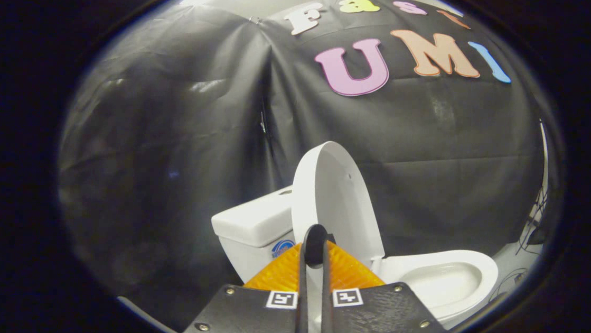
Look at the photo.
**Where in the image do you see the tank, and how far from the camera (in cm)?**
(253, 222), 17.9 centimeters

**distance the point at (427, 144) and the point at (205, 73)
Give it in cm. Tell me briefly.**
The distance from the point at (427, 144) to the point at (205, 73) is 95.1 centimeters.

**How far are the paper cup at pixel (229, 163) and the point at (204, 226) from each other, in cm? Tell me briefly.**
I can't spot any paper cup.

